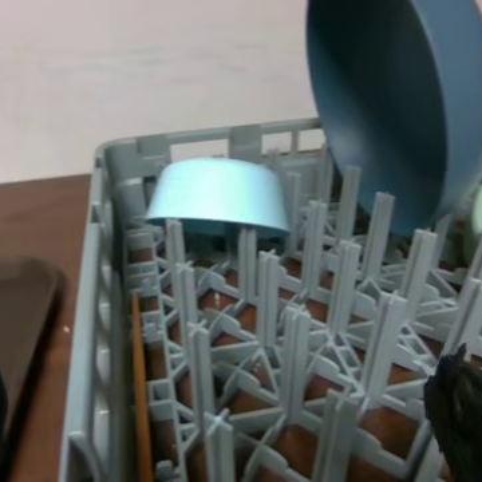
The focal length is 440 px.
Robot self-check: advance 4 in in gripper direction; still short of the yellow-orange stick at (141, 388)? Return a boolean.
True
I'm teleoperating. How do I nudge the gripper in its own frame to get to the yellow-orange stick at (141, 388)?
The gripper should go 1.7 in left, 4.9 in down and 5.3 in forward.
